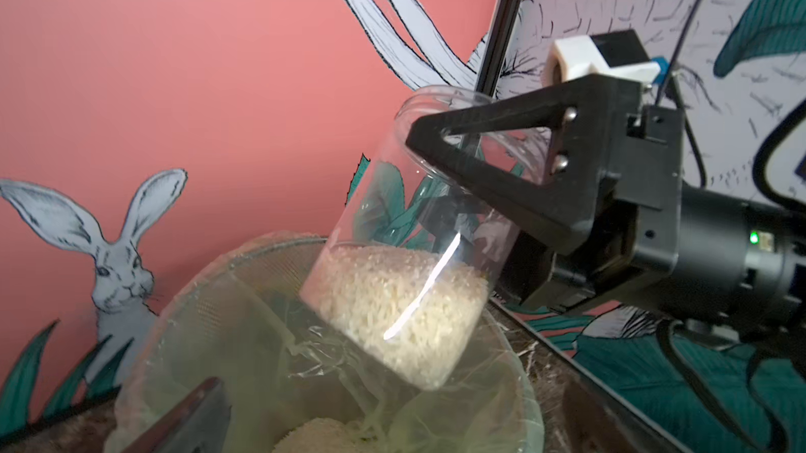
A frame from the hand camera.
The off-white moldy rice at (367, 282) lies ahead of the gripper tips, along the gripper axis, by 0.05 metres.
